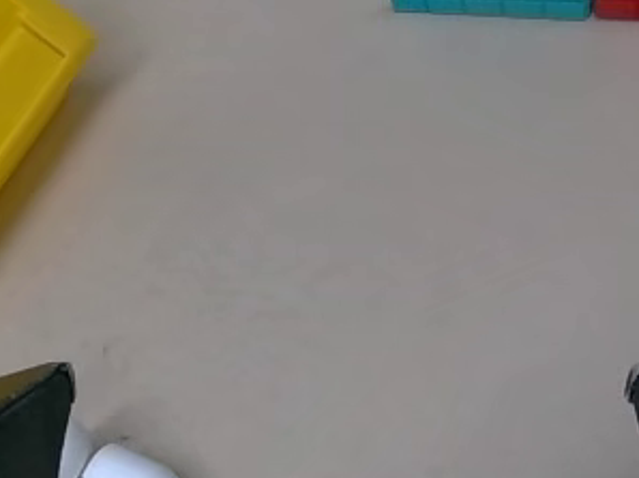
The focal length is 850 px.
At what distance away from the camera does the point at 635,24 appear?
0.933 ft

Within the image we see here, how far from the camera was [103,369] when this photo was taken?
0.857ft

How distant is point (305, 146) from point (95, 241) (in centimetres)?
8.0

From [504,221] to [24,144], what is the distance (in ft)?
0.558

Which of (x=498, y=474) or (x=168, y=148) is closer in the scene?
(x=498, y=474)

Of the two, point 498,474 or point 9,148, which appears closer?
point 498,474

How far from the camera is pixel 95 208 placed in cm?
30.2

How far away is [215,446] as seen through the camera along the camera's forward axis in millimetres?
236

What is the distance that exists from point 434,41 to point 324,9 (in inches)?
1.87

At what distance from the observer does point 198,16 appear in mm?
345

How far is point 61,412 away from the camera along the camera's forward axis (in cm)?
9.3

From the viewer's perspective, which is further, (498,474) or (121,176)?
(121,176)

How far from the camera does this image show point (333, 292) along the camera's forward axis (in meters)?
0.256

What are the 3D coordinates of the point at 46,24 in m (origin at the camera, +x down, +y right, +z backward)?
(-0.076, -0.097, -0.305)

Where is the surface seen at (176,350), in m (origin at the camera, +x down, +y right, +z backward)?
(0.035, -0.044, -0.259)

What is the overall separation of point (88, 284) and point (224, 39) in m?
0.112

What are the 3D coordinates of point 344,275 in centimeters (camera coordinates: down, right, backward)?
(1.2, 0.7, -25.9)

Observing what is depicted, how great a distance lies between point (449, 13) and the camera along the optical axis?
0.308 metres

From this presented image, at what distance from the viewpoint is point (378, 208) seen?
27.0 cm

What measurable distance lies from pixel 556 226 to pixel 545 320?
0.101ft

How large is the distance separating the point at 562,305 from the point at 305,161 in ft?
0.326
